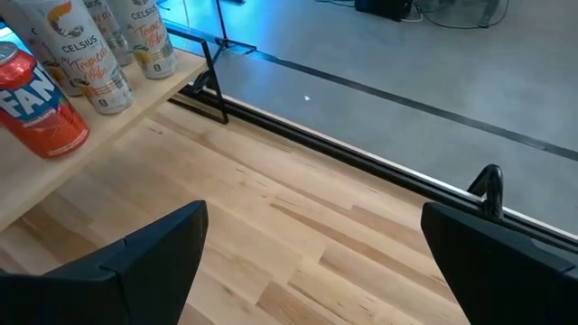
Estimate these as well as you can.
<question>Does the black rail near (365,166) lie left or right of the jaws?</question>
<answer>right</answer>
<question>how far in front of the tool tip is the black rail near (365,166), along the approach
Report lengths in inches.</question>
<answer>about 15.0 inches</answer>
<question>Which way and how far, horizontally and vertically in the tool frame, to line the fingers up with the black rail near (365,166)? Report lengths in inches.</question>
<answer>4.4 inches right, then 5.1 inches down</answer>
